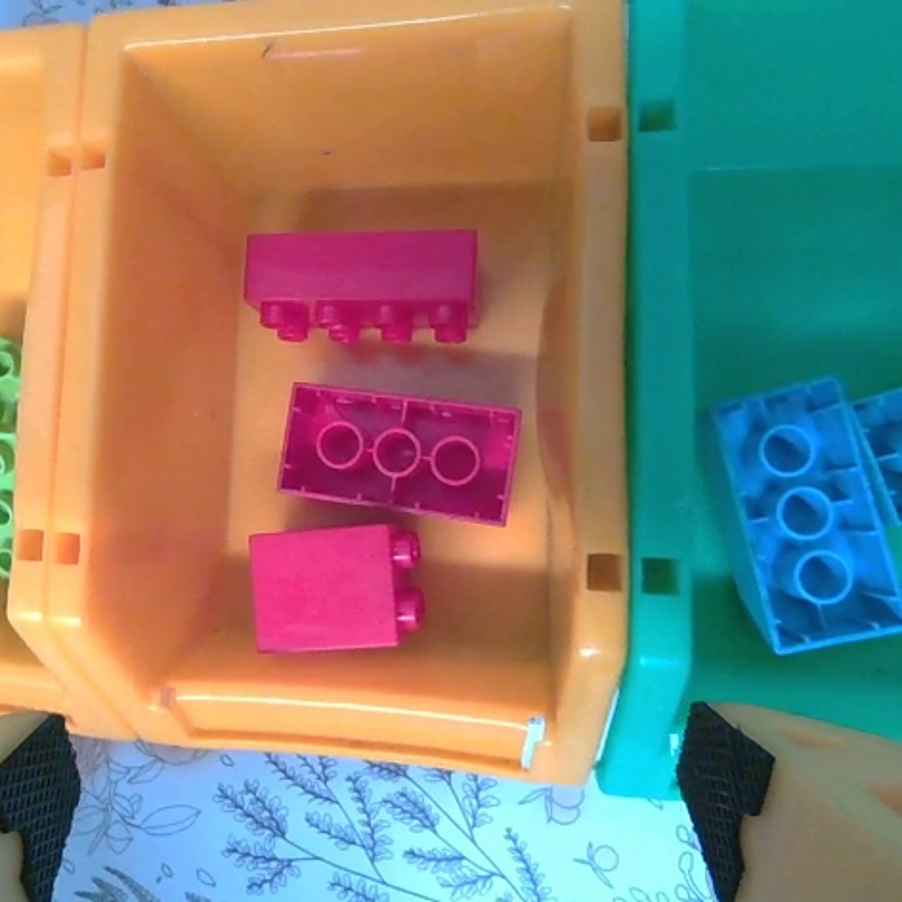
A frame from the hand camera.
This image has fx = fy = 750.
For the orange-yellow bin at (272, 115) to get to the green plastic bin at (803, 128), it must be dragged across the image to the right.
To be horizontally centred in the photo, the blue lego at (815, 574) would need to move left.
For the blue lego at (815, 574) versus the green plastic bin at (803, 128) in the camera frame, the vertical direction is down.
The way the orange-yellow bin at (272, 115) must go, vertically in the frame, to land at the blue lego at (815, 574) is down.
